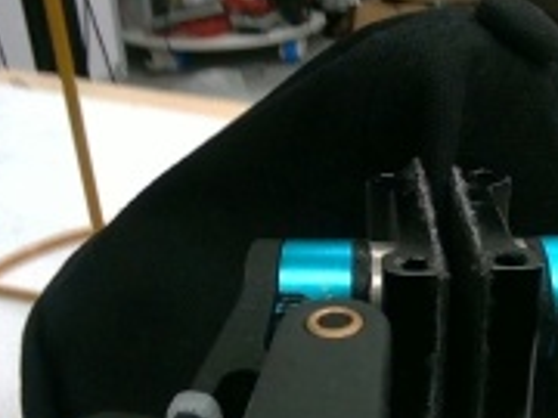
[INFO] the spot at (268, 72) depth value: 2.99 meters
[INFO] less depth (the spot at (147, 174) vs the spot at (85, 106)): the spot at (147, 174)
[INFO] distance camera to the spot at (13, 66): 1.60 meters
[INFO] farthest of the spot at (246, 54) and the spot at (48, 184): the spot at (246, 54)
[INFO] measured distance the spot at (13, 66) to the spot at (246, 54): 1.75 meters
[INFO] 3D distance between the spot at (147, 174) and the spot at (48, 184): 0.06 meters
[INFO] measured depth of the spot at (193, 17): 3.04 meters
